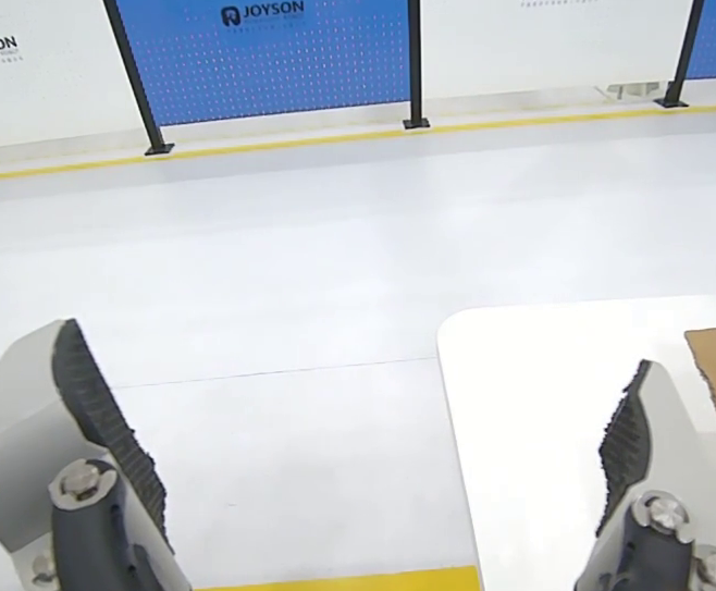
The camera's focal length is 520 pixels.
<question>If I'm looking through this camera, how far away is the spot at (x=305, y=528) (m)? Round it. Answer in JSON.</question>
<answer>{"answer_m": 1.05}</answer>
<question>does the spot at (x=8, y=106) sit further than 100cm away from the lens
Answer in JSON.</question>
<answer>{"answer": true}</answer>
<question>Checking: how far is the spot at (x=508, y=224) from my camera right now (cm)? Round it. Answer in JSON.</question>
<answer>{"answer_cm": 194}</answer>
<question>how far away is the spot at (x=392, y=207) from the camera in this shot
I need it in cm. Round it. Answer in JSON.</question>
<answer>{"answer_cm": 209}</answer>
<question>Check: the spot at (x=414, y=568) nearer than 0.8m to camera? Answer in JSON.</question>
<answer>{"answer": false}</answer>
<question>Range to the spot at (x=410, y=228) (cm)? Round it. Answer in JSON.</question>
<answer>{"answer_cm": 196}</answer>
